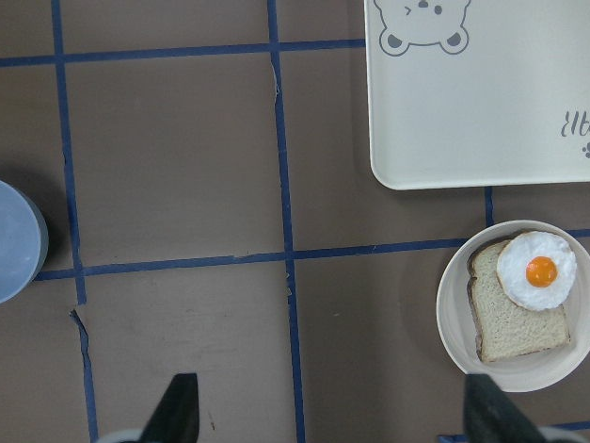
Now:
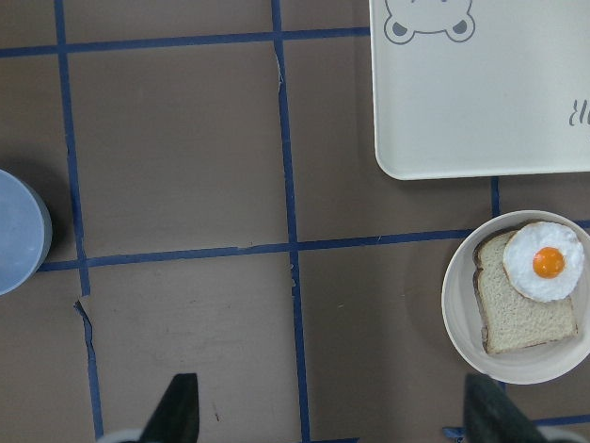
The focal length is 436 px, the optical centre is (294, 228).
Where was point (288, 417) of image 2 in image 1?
[284, 425]
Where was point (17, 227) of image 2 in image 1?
[13, 236]
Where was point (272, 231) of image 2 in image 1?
[268, 240]
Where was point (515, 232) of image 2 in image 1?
[508, 241]
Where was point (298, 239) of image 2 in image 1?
[294, 248]
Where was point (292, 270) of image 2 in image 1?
[288, 278]
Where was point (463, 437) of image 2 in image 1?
out of view
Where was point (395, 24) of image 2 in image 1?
[390, 36]
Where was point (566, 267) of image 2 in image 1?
[559, 276]
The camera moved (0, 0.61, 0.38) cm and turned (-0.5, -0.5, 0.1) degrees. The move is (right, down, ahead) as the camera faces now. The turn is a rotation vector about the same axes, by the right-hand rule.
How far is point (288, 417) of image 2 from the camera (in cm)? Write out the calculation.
In image 1: (284, 425)
Lens distortion: small
With the camera's turn undone = (284, 425) rotated by (0.5, 0.5, -0.1) degrees = (288, 420)
Shift in y = 420 - 417 = 3 px, too small to triangulate
Depth by eye ≈ 51.6 cm
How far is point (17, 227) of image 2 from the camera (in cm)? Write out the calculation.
In image 1: (13, 236)
Lens distortion: small
With the camera's turn undone = (13, 236) rotated by (0.5, 0.5, -0.1) degrees = (18, 233)
Shift in y = 233 - 227 = 6 px, too small to triangulate
Depth by eye ≈ 48.7 cm
